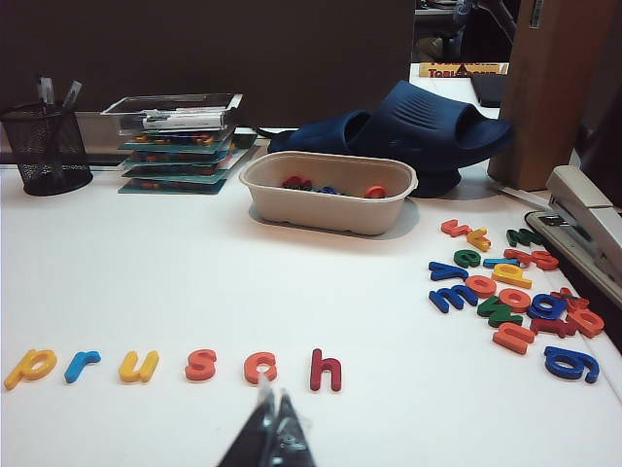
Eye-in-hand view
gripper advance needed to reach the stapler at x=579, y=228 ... 12 in
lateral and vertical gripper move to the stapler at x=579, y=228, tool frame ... 10 in right, 5 in down
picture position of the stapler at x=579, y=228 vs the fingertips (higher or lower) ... higher
